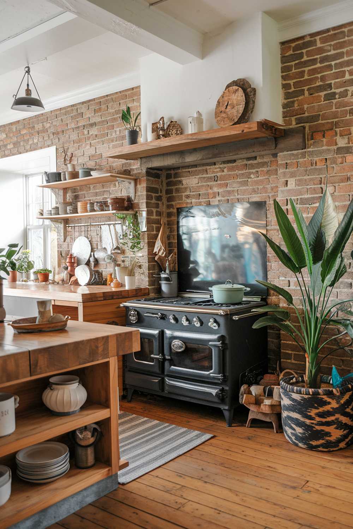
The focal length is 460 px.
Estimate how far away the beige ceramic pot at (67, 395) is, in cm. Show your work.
Edges: (42, 394), (87, 394)
Real size ≈ 23.2 cm
Apparent size = 87 - 42 = 45 px
Distance from the camera = focal length × real size / apparent size = 460 × 23.2 / 45 = 237.2 cm
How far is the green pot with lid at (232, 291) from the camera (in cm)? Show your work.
Edges: (211, 290), (249, 290)
Real size ≈ 31.3 cm
Apparent size = 249 - 211 = 38 px
Distance from the camera = focal length × real size / apparent size = 460 × 31.3 / 38 = 378.9 cm
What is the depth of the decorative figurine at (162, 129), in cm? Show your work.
Edges: (161, 116), (161, 138)
Real size ≈ 19.9 cm
Apparent size = 138 - 116 = 22 px
Distance from the camera = focal length × real size / apparent size = 460 × 19.9 / 22 = 416.1 cm
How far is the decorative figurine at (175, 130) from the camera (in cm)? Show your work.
Edges: (173, 120), (173, 136)
Real size ≈ 14.5 cm
Apparent size = 136 - 120 = 16 px
Distance from the camera = focal length × real size / apparent size = 460 × 14.5 / 16 = 416.9 cm
